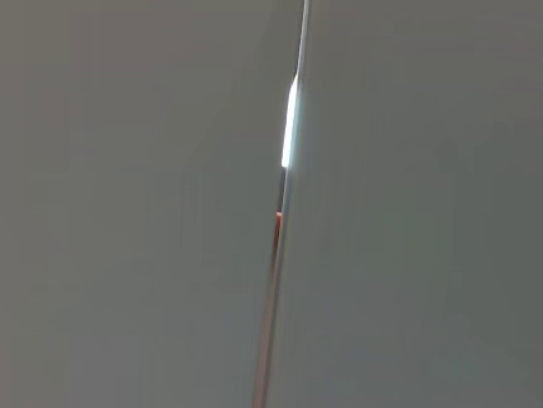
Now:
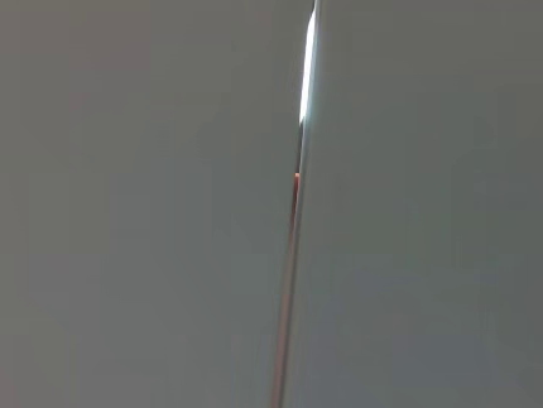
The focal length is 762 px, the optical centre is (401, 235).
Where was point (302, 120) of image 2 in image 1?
[284, 168]
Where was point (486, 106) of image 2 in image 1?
[478, 157]
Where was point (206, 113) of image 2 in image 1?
[182, 162]
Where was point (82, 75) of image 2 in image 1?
[50, 121]
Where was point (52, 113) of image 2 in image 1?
[15, 161]
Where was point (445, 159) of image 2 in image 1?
[435, 212]
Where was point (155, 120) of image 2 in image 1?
[127, 169]
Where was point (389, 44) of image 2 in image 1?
[377, 92]
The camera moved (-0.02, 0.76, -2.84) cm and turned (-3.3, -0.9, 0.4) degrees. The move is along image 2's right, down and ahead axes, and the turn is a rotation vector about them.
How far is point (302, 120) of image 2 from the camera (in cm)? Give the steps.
Same point in image 1: (284, 168)
Lens distortion: small
Corrected for the turn = (284, 168) rotated by (3.3, 0.9, -0.4) degrees = (295, 124)
Parallax in x = 295 - 302 = -7 px, too small to triangulate
Depth ≈ 48.2 cm
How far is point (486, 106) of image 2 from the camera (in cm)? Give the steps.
Same point in image 1: (478, 157)
Lens distortion: small
Corrected for the turn = (478, 157) rotated by (3.3, 0.9, -0.4) degrees = (490, 112)
Parallax in y = 112 - 106 = 6 px, too small to triangulate
Depth ≈ 53.5 cm
